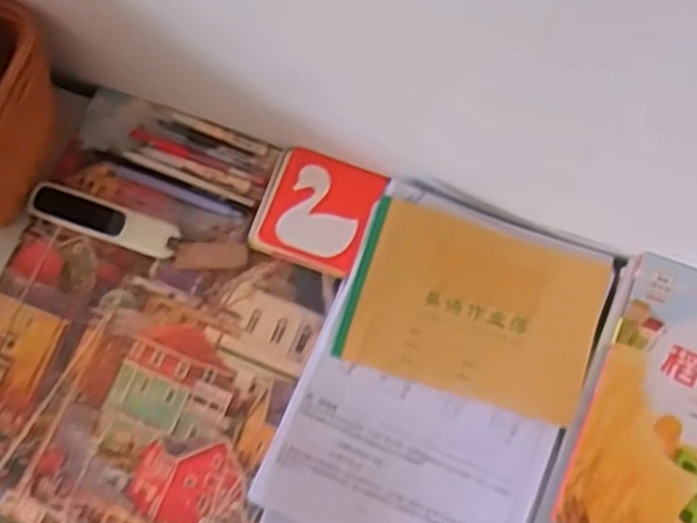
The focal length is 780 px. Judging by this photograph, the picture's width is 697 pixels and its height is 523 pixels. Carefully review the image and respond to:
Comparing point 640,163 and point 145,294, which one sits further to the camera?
point 640,163

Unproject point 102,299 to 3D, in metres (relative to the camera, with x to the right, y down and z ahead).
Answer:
(-0.234, 0.037, 0.746)

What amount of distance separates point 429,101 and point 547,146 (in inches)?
6.00

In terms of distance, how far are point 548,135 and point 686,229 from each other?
19.4 cm

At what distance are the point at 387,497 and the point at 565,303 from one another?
0.731ft

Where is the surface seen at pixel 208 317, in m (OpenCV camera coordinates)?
(-0.132, 0.052, 0.736)

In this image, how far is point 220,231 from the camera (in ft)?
2.463

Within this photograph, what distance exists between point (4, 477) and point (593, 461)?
51.3cm

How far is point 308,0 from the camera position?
2.796ft

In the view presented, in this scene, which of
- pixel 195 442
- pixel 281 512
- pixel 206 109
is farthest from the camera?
pixel 206 109

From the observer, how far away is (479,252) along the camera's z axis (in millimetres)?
678

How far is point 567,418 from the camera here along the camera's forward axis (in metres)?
0.643

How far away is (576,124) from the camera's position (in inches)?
36.31

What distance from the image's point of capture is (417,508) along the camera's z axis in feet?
2.098

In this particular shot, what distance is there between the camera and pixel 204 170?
30.29 inches

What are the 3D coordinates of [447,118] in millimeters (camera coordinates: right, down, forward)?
(121, -174, 946)

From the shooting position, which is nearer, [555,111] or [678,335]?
[678,335]

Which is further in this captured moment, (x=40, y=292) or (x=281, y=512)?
(x=40, y=292)

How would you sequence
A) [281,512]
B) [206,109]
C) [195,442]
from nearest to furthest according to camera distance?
[281,512] < [195,442] < [206,109]

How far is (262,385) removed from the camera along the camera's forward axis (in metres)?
0.715

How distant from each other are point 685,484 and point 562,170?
1.435ft

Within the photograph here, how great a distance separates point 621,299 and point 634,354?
4.9cm

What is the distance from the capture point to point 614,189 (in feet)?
3.045
